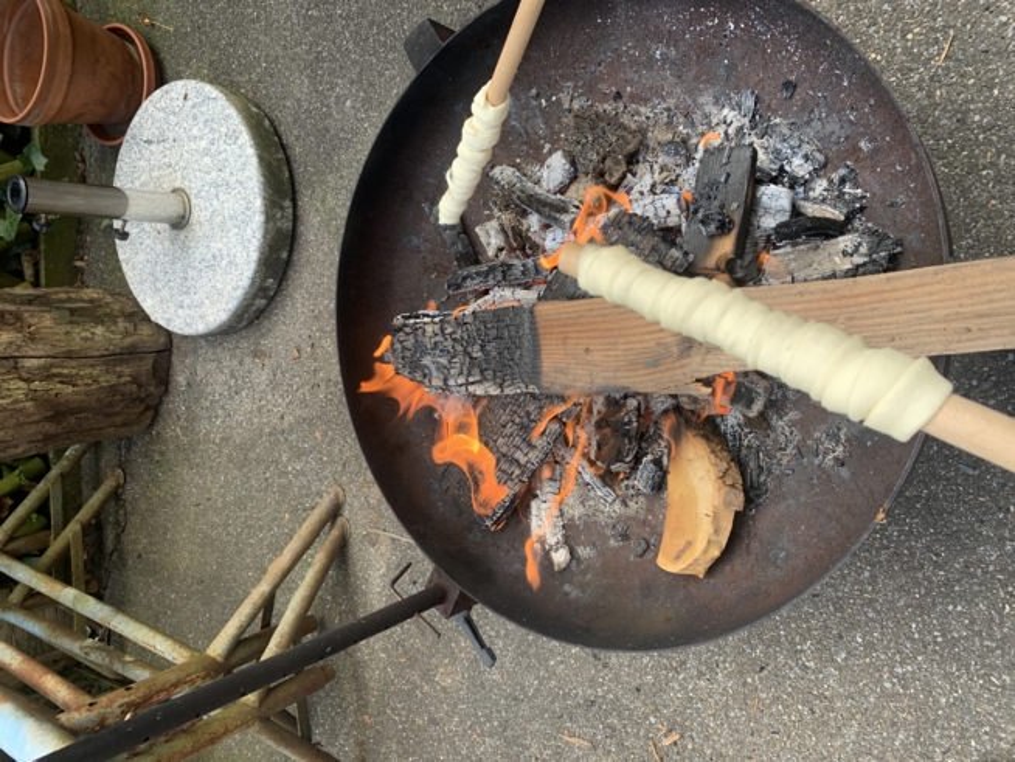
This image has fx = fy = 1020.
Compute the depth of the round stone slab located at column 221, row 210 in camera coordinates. 1617 mm.
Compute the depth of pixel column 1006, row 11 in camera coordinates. 1047 mm.
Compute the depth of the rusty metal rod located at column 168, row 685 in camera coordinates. 1330 mm.
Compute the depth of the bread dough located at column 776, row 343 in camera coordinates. 722 mm.
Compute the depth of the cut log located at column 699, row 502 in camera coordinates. 1071 mm.
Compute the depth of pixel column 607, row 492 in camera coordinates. 1191 mm.
